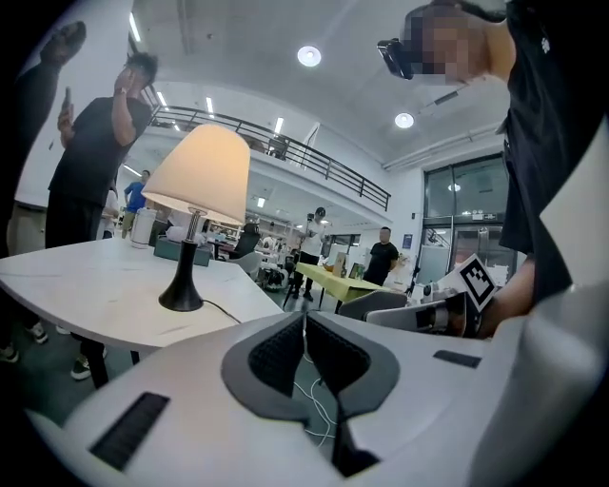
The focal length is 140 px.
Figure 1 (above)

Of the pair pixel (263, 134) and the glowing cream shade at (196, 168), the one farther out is pixel (263, 134).
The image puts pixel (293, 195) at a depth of 4.0 m.
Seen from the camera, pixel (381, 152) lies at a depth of 4.3 m.
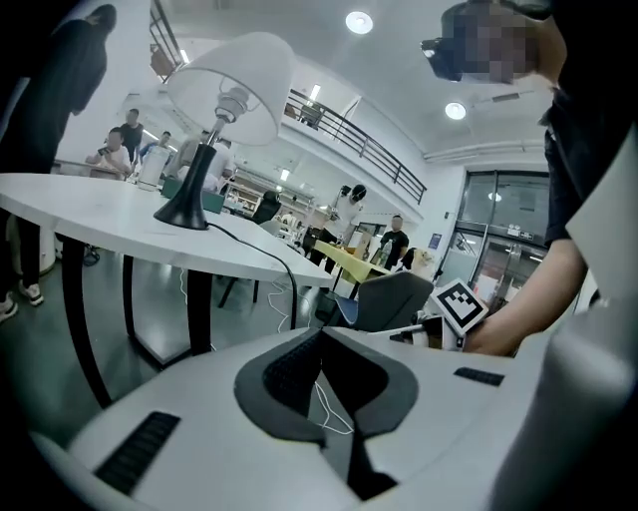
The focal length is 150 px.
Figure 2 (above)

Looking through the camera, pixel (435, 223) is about 3.6 m away.
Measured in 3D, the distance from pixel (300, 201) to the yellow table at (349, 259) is 2.6 m.
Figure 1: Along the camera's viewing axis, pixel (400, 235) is 4.0 m out.
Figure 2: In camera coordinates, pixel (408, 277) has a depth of 0.7 m.
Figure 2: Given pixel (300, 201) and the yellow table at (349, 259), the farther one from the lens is pixel (300, 201).
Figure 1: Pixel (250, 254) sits 1.5 m from the camera.
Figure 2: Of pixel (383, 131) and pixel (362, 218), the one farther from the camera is pixel (362, 218).
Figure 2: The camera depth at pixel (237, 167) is 2.6 m.
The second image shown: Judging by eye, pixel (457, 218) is 3.2 m from the camera.
